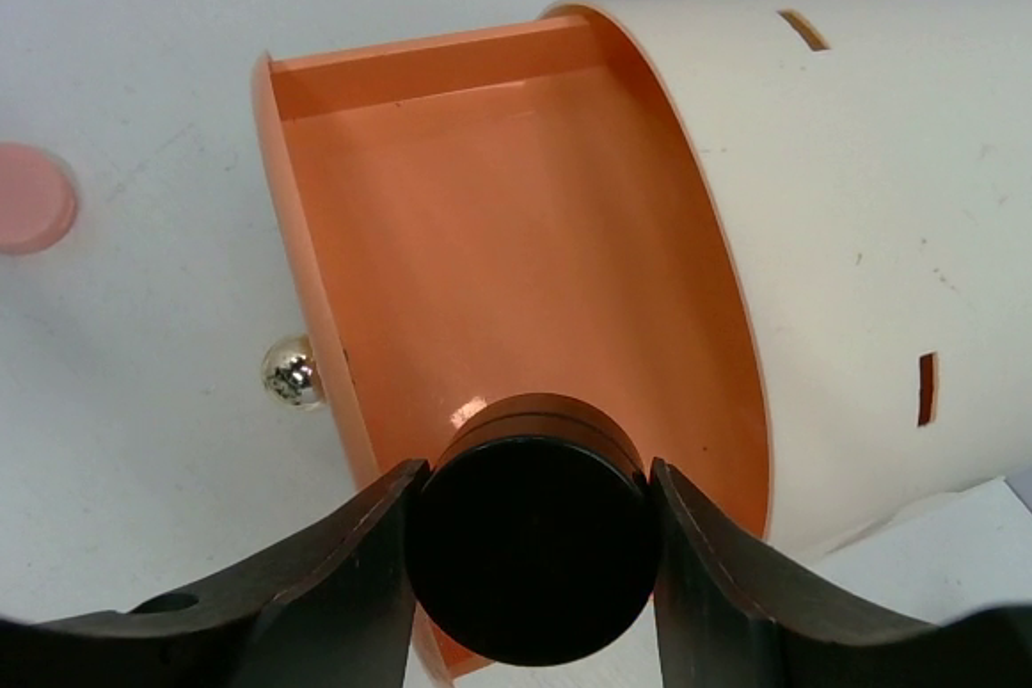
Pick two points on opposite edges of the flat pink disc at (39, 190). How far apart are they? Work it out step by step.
Real size ≈ 5.1 cm
Opposite edges: (39, 150), (39, 249)
Size in pixels = 249 - 150 = 99 px
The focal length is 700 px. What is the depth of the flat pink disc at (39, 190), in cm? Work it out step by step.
Distance from the camera = focal length · real size / size in pixels = 700 · 5.1 / 99 = 36.1 cm
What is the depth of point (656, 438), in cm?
24.2
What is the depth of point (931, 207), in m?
0.198
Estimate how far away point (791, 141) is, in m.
0.188
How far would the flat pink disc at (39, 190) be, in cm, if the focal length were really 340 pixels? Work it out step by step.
Distance from the camera = focal length · real size / size in pixels = 340 · 5.1 / 99 = 17.5 cm
